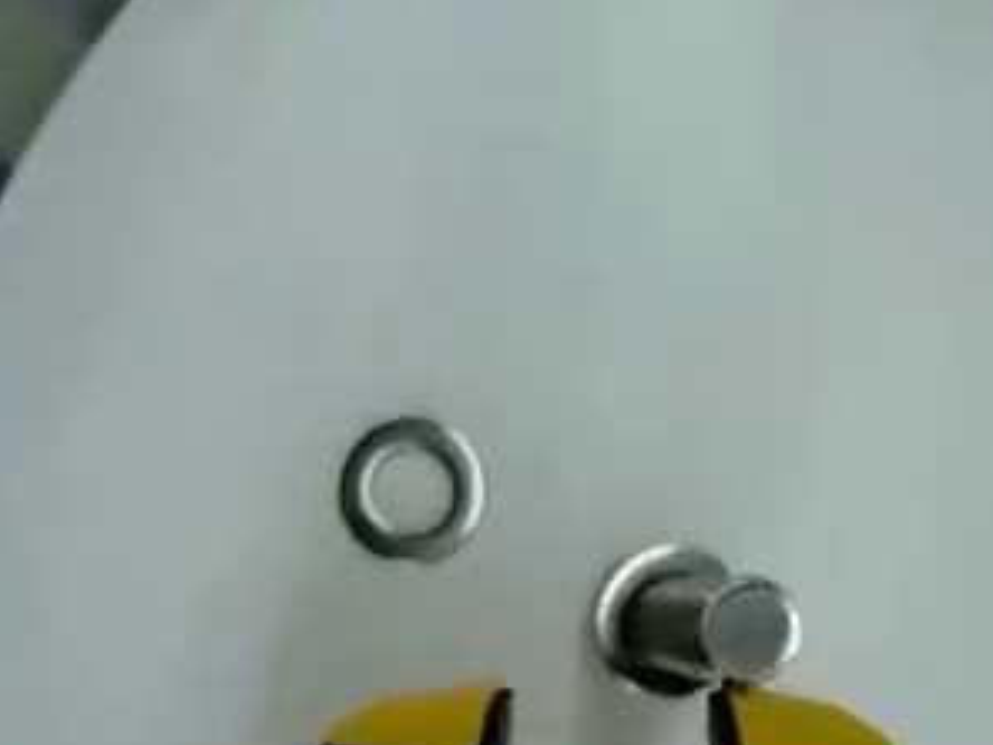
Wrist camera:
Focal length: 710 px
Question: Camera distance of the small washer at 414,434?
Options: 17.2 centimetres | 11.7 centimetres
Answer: 17.2 centimetres

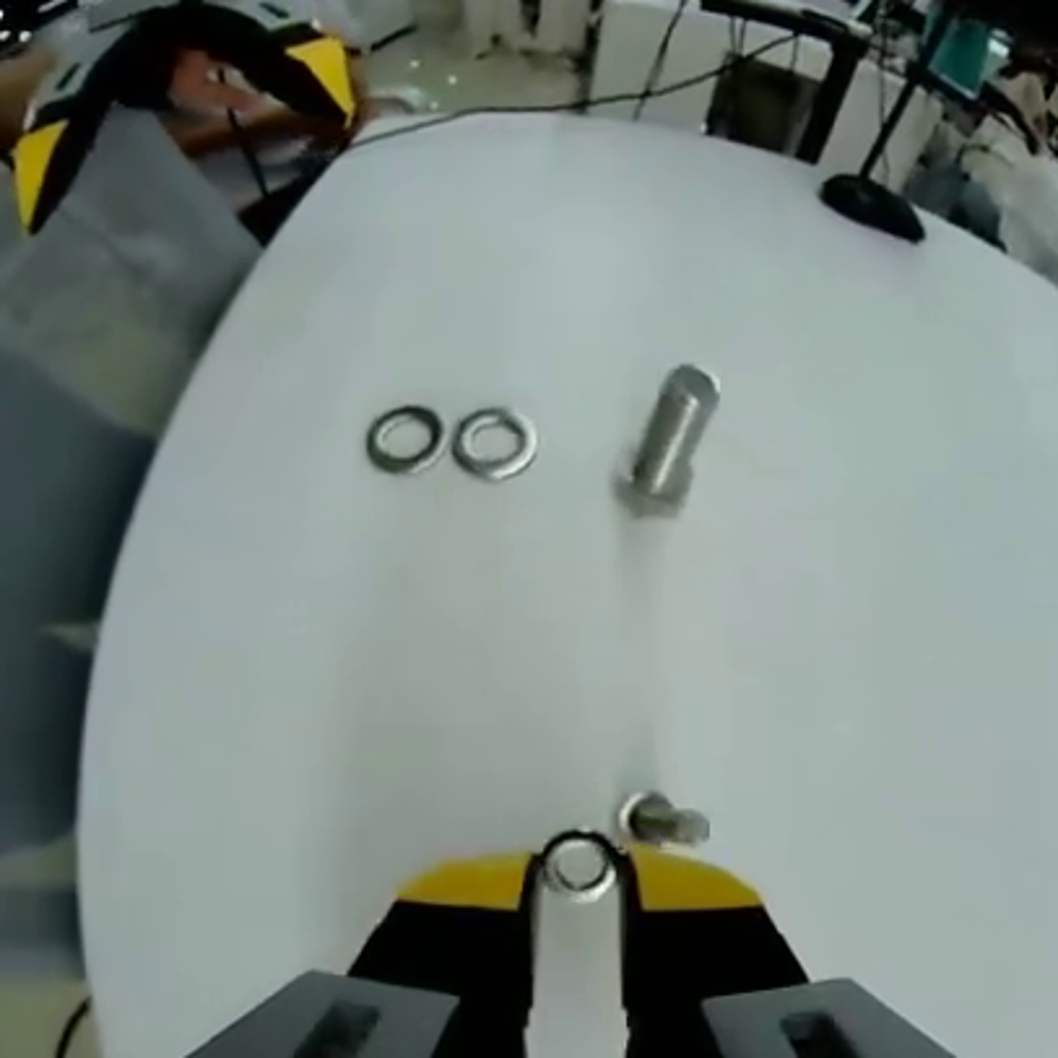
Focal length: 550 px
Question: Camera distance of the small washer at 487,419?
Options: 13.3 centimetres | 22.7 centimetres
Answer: 22.7 centimetres

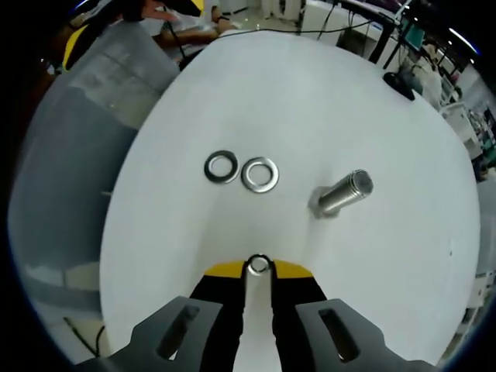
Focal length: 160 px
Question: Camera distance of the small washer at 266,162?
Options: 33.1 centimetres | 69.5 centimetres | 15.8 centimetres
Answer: 15.8 centimetres

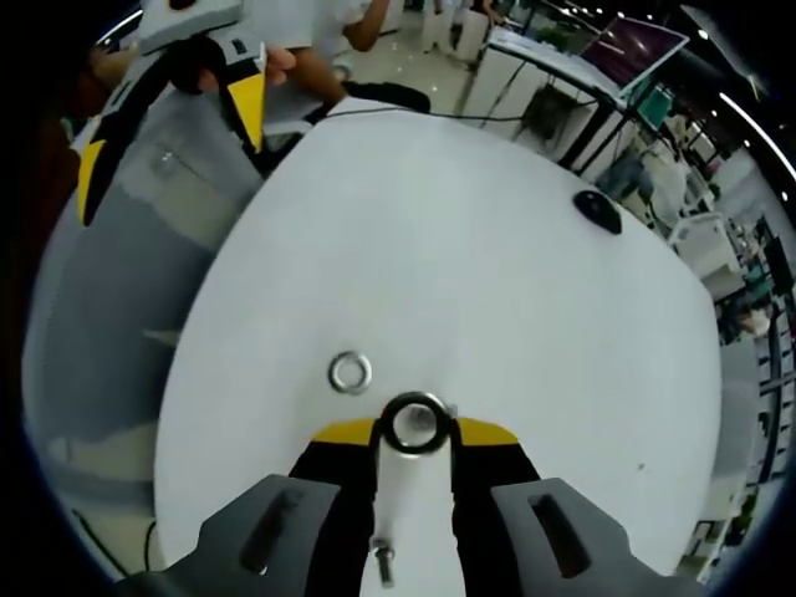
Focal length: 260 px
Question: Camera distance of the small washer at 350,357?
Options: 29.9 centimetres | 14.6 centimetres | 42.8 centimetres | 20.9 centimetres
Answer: 20.9 centimetres

